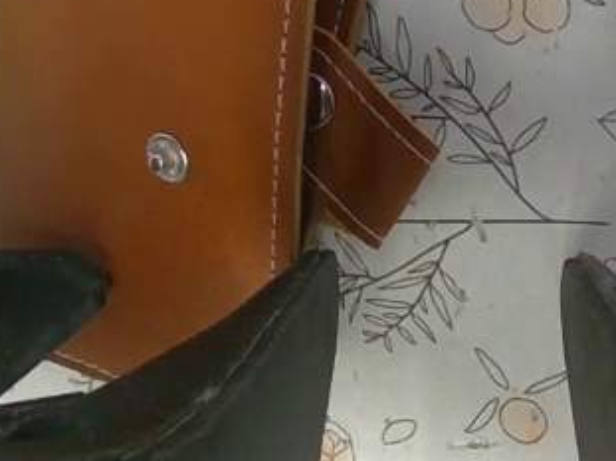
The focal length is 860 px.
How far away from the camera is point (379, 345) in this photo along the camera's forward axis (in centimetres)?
16.9

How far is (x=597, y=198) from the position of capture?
14.3 cm

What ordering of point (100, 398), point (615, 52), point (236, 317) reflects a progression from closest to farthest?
point (100, 398)
point (236, 317)
point (615, 52)

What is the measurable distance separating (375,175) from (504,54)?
3.1 cm

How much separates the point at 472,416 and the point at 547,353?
20 mm

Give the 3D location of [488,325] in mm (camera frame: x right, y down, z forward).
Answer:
(34, 18, 157)

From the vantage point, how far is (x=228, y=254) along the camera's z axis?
0.150 metres

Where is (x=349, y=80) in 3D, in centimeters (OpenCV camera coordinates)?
(0.7, -2.5, 14.3)

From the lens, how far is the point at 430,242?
0.159m

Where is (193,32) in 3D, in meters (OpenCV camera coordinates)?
(-0.018, -0.031, 0.138)

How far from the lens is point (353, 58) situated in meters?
0.143

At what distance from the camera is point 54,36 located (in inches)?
6.16

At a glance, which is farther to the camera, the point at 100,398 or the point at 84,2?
the point at 84,2

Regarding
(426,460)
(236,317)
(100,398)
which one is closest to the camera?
(100,398)

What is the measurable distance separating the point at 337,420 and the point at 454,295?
1.49 inches

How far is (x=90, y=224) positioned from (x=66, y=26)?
0.036 meters

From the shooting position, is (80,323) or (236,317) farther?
(80,323)

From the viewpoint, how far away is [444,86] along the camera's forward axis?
150 millimetres

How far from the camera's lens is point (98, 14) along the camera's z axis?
0.149 meters

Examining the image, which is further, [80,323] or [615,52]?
[80,323]

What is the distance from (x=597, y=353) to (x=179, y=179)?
76 mm

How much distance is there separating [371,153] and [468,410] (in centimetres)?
5.4

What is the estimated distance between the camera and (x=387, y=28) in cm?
15.3
